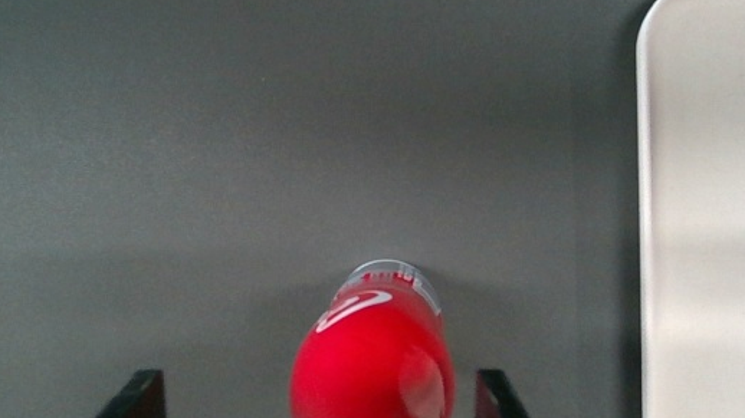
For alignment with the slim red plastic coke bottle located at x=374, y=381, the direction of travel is right.
